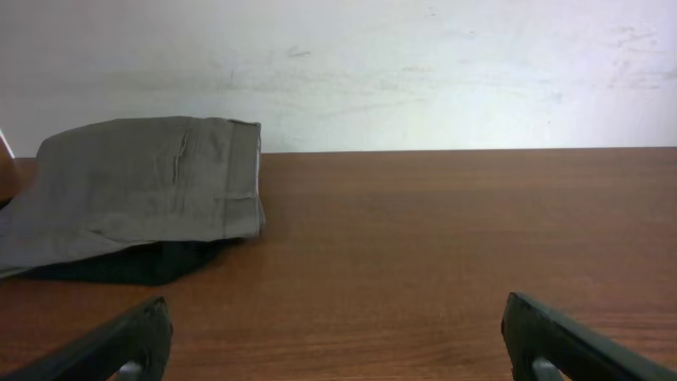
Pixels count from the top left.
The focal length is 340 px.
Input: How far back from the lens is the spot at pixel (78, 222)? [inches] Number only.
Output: 14.7
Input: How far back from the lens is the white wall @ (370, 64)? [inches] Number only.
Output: 22.1
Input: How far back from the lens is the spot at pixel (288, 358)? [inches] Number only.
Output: 10.9
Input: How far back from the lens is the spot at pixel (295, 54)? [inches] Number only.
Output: 21.6
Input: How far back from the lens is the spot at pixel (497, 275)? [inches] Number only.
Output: 14.1
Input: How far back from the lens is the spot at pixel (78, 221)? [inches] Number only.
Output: 14.7
